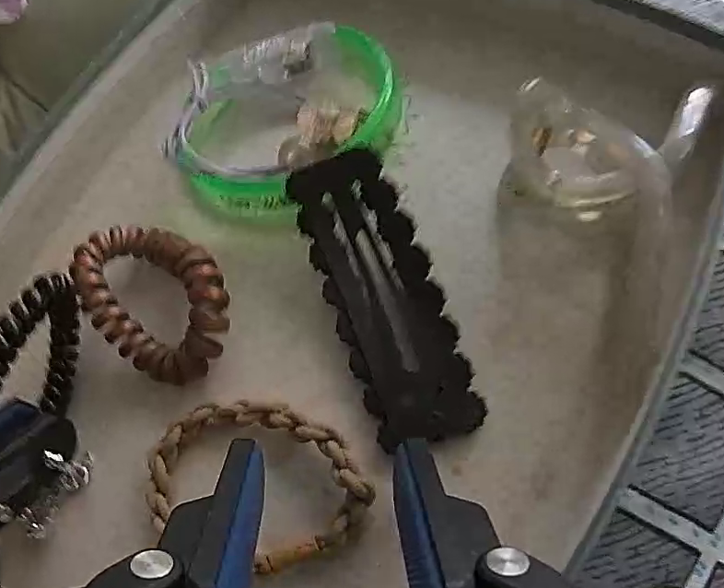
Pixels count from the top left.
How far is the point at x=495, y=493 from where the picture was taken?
12.6 cm

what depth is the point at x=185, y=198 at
18.4 cm

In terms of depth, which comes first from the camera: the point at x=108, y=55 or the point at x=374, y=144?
The point at x=374, y=144

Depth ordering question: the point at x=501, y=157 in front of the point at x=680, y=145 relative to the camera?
No

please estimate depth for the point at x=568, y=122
12.9 cm

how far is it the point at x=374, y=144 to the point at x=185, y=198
6.8 cm

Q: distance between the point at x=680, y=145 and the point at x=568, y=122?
2.9 cm

